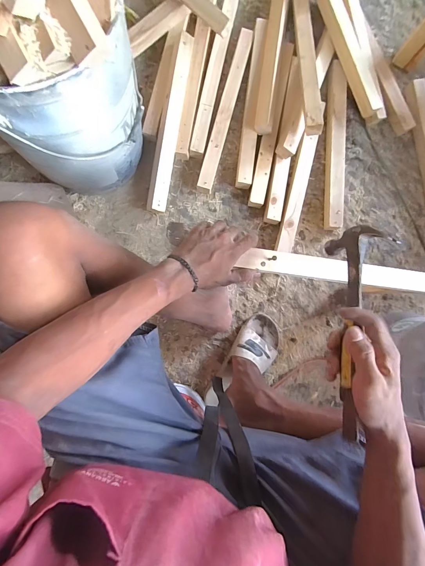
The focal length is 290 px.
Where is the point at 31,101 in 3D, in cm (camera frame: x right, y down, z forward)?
(-23.8, -23.9, 38.1)

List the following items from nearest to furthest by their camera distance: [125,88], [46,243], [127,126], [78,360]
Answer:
[78,360] → [46,243] → [125,88] → [127,126]

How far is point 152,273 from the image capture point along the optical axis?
38.9 cm

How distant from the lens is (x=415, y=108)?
0.764m

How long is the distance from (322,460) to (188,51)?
0.900 m

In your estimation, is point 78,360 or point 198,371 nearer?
point 78,360

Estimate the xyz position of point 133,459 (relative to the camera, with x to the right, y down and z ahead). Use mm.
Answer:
(-101, 226, 370)

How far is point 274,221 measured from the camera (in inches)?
28.91

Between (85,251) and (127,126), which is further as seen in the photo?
(127,126)

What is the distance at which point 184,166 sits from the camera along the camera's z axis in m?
0.741

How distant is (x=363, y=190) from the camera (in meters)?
0.776

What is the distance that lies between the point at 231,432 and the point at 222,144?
0.646 m

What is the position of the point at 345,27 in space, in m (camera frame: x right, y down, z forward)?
(0.336, -0.645, 0.731)

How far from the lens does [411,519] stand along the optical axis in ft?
0.985

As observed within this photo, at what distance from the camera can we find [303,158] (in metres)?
0.721

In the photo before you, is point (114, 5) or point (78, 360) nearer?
point (78, 360)

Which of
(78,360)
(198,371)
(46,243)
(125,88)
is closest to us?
(78,360)

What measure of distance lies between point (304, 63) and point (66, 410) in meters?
0.847

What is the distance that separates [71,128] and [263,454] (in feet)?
1.902

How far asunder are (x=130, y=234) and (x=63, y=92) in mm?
362

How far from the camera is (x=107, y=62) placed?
40.0 cm

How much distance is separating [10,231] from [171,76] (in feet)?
1.987

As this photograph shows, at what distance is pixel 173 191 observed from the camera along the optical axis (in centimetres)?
73.8
